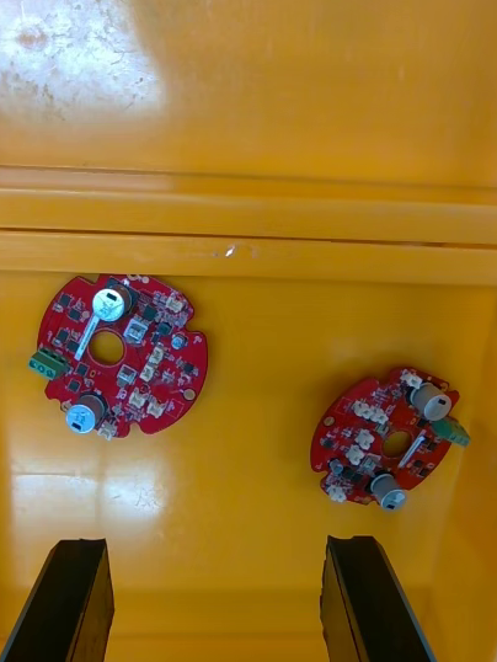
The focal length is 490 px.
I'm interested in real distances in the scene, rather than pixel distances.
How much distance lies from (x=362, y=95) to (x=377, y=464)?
0.661ft

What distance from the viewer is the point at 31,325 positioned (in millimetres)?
252

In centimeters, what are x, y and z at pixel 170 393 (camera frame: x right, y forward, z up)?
(-4.2, 25.6, -3.3)

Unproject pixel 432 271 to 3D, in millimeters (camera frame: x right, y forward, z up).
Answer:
(73, 195, 24)

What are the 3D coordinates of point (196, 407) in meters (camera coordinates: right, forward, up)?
(-0.030, 0.276, -0.044)

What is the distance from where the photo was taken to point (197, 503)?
11.79 inches

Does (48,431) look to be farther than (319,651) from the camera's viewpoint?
No

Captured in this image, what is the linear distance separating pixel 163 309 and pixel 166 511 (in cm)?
13.5

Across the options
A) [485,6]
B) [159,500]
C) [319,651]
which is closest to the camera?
[485,6]

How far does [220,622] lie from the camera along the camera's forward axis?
0.335 meters

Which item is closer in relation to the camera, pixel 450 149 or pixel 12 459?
pixel 450 149

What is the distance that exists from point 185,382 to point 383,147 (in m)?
0.155

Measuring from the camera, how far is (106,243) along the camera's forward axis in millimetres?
179

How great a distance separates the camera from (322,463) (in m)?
0.281

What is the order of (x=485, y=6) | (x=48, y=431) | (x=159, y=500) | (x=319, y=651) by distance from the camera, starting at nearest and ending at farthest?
1. (x=485, y=6)
2. (x=48, y=431)
3. (x=159, y=500)
4. (x=319, y=651)

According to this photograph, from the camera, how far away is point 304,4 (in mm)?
215

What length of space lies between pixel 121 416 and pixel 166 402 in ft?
0.088

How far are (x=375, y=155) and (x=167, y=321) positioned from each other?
133mm

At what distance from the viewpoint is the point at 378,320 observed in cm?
27.0

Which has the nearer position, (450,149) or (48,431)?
(450,149)

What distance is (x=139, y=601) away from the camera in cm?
32.3

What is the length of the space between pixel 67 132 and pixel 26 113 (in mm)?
20

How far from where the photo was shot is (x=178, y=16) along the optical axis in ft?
0.694
